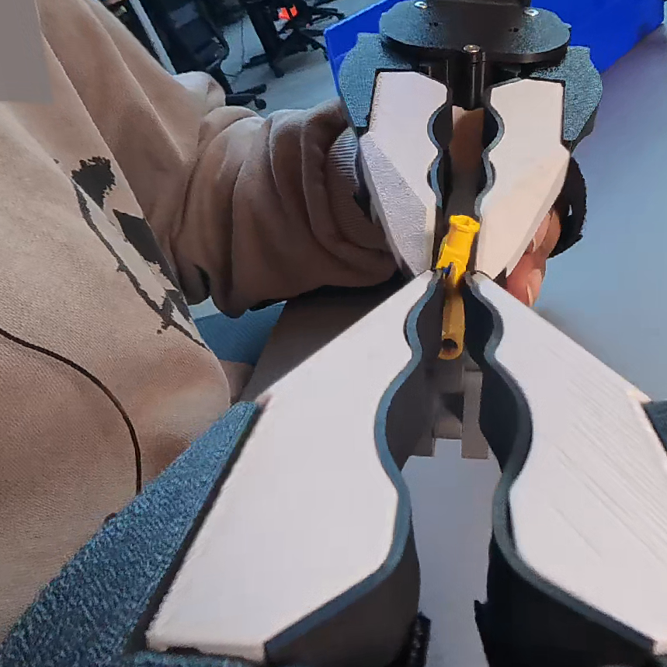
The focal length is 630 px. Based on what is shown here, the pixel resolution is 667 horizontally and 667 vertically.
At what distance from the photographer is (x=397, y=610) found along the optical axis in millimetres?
71

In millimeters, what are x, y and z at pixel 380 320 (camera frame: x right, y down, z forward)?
(10, -2, 116)

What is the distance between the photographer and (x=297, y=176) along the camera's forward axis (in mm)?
376

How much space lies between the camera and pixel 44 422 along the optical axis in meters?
0.243

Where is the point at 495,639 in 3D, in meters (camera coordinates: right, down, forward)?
(0.052, 0.096, 0.189)

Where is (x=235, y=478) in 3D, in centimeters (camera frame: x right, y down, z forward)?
(-1.2, 1.9, 8.6)

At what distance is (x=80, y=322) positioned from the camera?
268 mm

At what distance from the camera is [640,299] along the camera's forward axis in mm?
283

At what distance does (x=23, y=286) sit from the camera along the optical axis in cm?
25.4

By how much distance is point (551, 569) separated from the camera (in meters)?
0.066

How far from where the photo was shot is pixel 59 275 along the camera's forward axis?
269mm

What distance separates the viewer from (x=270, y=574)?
7.2 centimetres
